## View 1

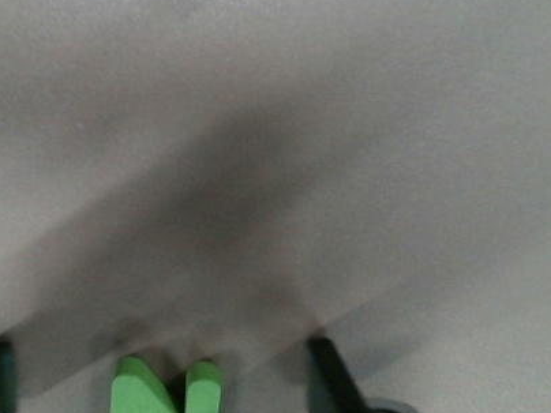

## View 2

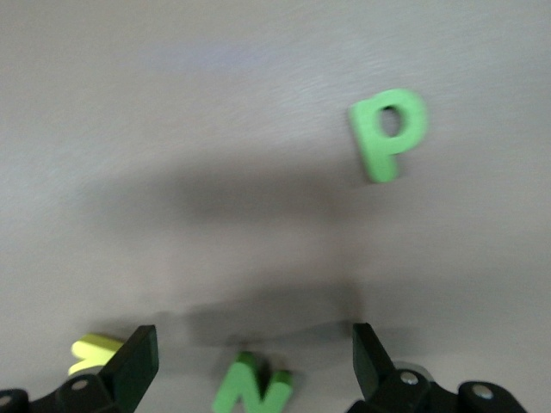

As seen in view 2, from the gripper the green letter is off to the right.
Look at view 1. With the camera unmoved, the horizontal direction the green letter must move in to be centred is right.
